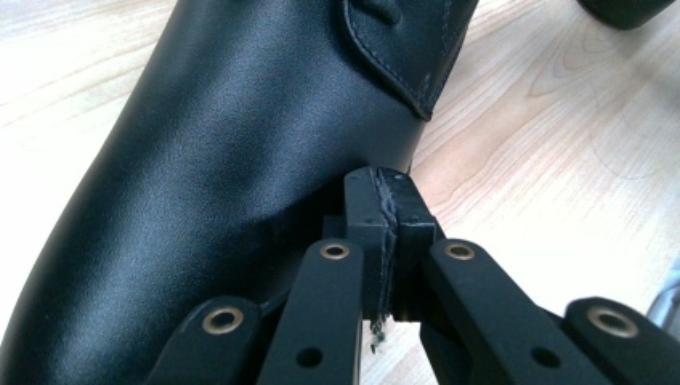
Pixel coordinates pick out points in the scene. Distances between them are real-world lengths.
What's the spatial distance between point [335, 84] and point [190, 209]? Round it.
Straight line: 5 centimeters.
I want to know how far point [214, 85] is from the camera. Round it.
Around 9 centimeters.
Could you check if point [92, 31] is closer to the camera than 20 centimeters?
yes
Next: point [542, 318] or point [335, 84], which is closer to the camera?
Should be point [542, 318].
